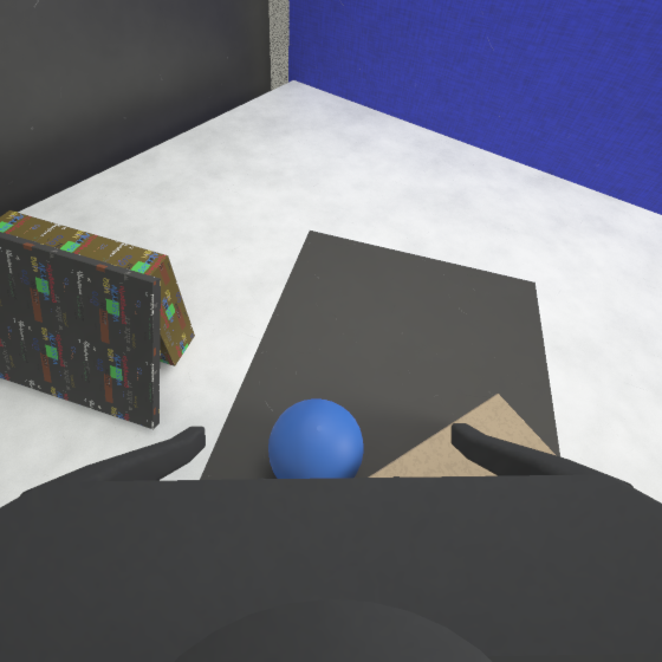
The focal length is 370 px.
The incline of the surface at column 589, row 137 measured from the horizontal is 90 degrees.
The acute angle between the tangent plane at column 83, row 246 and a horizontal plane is 0 degrees.
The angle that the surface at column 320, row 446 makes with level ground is 20 degrees.
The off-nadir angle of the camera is 37 degrees.
